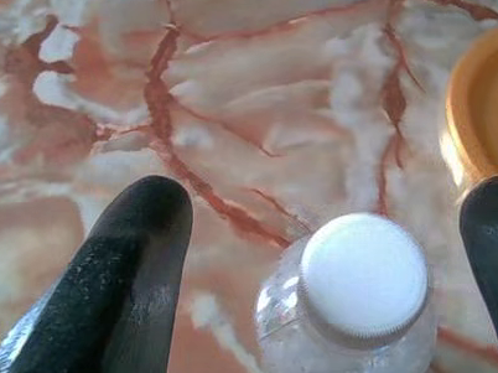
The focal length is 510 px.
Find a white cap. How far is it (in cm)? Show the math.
Pixel: (364, 276)
Endpoints: (318, 230), (409, 321)
Apparent size = sqrt((409 - 318)^2 + (321 - 230)^2) = 129 px
Real size: about 2.7 cm
Depth = focal length * real size / apparent size = 510 * 2.7 / 129 = 10.7 cm
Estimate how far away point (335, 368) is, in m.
0.127
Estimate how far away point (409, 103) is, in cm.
30.1
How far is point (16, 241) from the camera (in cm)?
25.2
